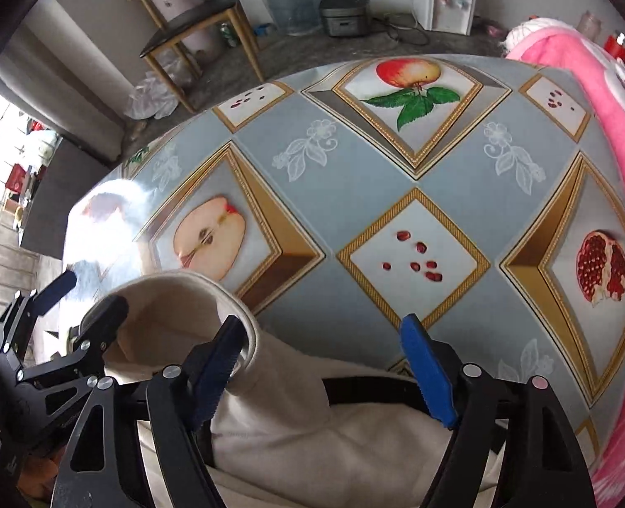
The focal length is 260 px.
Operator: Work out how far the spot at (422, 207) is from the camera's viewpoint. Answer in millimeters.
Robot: Approximately 144 millimeters
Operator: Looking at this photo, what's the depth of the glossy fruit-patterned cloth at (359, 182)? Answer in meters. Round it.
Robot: Approximately 0.16 meters
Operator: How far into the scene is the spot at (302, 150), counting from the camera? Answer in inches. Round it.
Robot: Approximately 7 inches
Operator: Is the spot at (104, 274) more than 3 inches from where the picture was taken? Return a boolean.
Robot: True
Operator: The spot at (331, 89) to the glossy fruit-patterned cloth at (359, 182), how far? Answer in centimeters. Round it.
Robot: Approximately 10 centimeters
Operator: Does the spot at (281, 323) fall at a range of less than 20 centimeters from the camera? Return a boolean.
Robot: True
